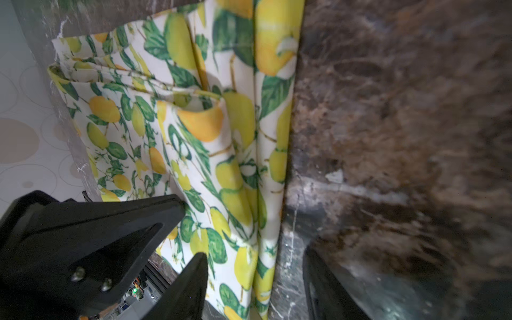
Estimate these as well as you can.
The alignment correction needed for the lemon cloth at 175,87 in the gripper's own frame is 4.3 cm left and 7.7 cm up.
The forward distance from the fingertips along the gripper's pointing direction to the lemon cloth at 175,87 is 3.8 cm.
